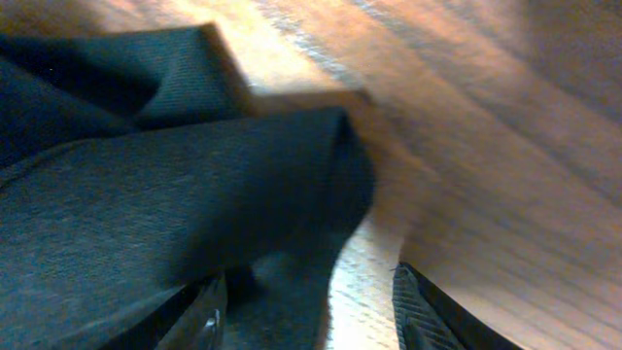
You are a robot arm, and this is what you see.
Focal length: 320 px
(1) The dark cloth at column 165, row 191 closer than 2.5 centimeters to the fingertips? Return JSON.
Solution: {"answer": false}
